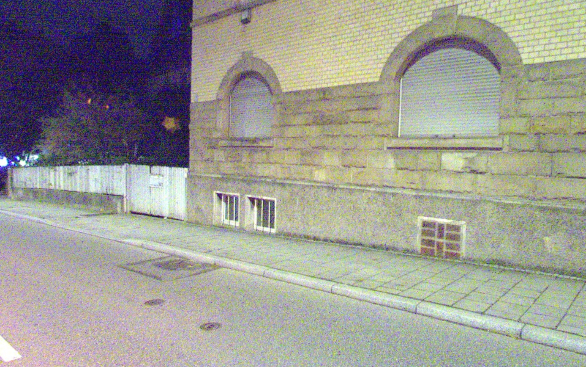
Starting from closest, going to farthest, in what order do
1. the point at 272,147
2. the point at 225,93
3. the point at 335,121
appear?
the point at 335,121, the point at 272,147, the point at 225,93

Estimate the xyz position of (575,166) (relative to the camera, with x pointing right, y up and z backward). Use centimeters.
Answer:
(353, 20, -511)

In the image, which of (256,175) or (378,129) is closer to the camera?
(378,129)

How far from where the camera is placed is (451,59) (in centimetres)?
641

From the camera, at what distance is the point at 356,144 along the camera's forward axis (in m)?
7.41

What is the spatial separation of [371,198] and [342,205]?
629 millimetres

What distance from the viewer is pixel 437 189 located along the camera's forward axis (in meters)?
6.37

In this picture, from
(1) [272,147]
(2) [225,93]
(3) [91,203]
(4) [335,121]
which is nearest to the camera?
(4) [335,121]

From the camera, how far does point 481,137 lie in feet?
19.3

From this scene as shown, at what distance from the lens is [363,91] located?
286 inches

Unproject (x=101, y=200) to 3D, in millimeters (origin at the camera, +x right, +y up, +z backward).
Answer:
(-6428, -528, -14514)

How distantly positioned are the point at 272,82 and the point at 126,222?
5957 mm

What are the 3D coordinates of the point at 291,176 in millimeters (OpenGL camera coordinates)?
(-22, 144, -8544)

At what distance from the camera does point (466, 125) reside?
6.27 metres

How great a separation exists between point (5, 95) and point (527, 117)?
1358 inches

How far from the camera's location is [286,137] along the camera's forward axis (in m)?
8.63

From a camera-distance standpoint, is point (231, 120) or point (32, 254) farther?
point (231, 120)

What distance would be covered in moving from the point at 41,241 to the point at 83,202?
666 centimetres

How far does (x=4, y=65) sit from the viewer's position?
28.7 m

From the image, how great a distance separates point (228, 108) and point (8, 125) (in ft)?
78.7

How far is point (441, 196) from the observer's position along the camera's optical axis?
6.28 meters

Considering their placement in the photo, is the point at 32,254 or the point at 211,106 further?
the point at 211,106

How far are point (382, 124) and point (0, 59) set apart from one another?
3028cm
